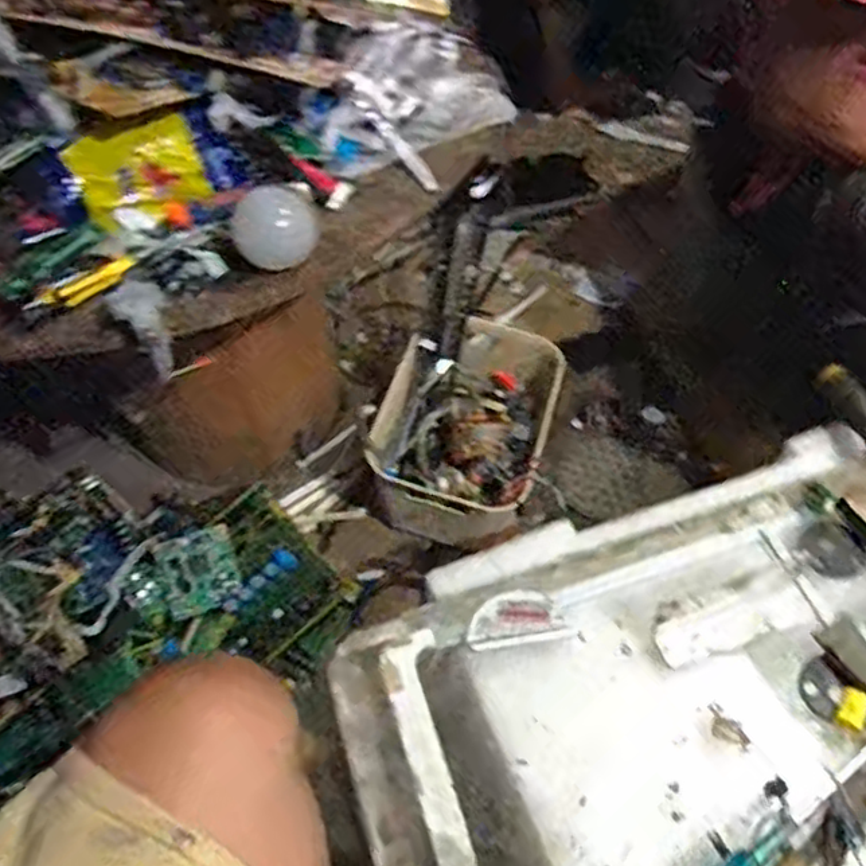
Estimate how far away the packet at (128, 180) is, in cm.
67.6
